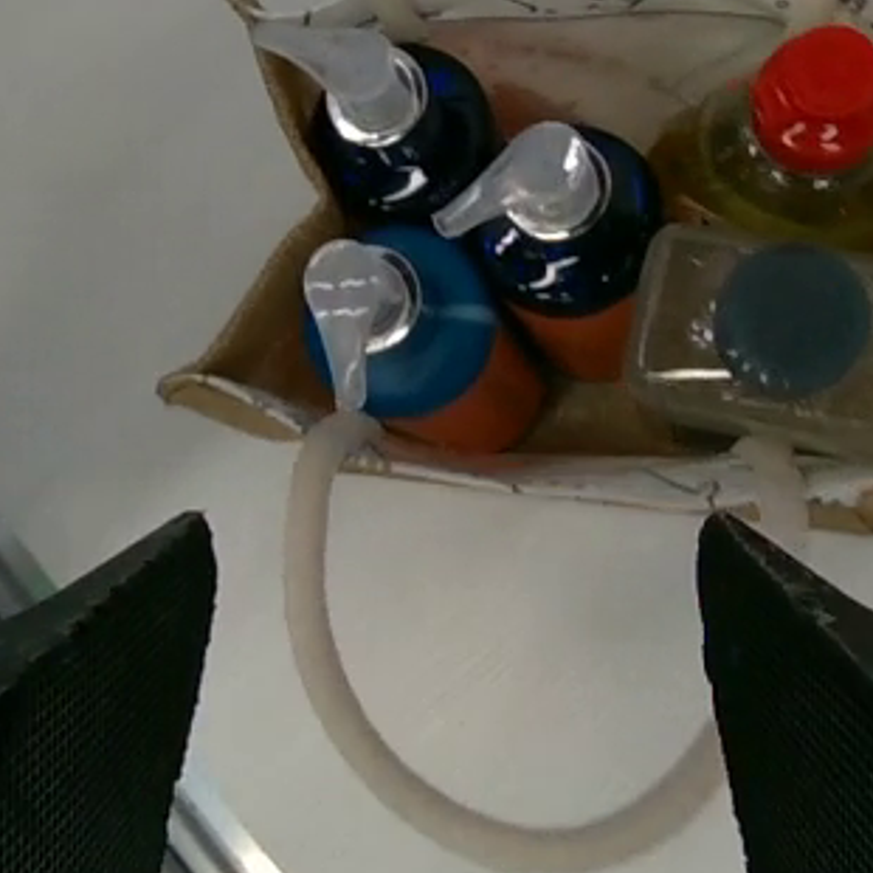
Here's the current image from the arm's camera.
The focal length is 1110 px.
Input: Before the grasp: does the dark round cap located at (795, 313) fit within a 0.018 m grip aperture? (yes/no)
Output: No.
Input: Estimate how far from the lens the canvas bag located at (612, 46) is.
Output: About 33.6 cm.
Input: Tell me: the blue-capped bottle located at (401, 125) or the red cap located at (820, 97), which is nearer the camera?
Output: Looks like the red cap.
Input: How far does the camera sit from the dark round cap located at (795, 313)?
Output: Its depth is about 24.9 cm.
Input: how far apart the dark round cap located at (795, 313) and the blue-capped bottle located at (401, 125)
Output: Roughly 11.4 cm in a straight line.
